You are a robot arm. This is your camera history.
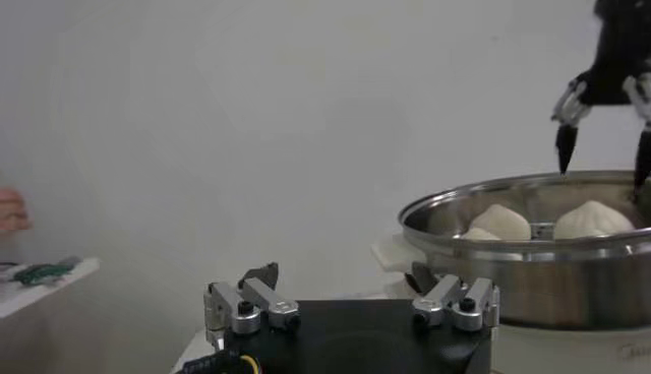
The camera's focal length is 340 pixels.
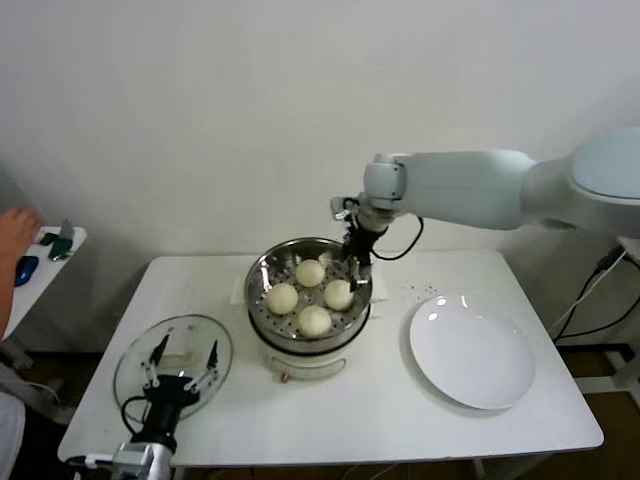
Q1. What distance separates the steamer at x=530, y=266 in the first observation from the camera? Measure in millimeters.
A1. 255 mm

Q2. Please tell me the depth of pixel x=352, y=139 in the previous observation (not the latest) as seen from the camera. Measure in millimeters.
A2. 658 mm

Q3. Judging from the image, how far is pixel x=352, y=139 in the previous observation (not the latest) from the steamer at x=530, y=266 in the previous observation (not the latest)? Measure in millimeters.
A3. 446 mm

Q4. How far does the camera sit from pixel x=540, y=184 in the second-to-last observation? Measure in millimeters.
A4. 474 mm

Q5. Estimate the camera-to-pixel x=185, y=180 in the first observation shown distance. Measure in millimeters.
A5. 661 mm

